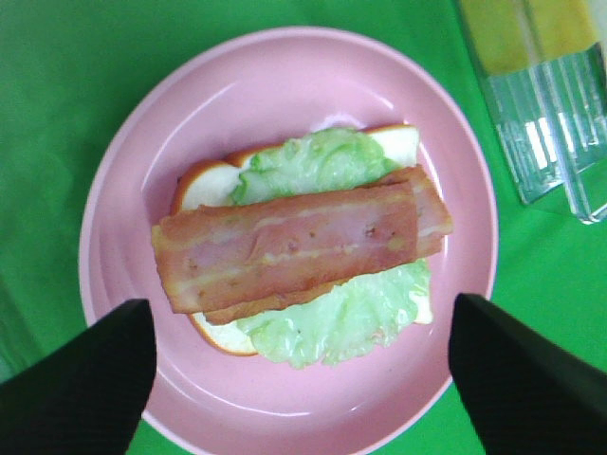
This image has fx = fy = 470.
**Question:** What is the direct line distance between the spot at pixel x=420, y=257 and the lettuce leaf located at x=322, y=166?
1: 4 cm 2: 5 cm 3: 7 cm 4: 3 cm
**Answer:** 3

**Question:** I wonder if the spot at pixel x=440, y=167 is further away from the camera than the lettuce leaf located at x=322, y=166.
1: Yes 2: No
**Answer:** 1

**Question:** Is the separation between the spot at pixel x=420, y=257 and the camera under 30 cm?
1: Yes 2: No
**Answer:** 1

**Question:** Quick one: depth of the spot at pixel x=197, y=66?
1: 19 cm 2: 9 cm 3: 4 cm 4: 42 cm
**Answer:** 1

**Question:** Compute the depth of the spot at pixel x=238, y=250 in camera coordinates.
1: 20 cm 2: 36 cm
**Answer:** 1

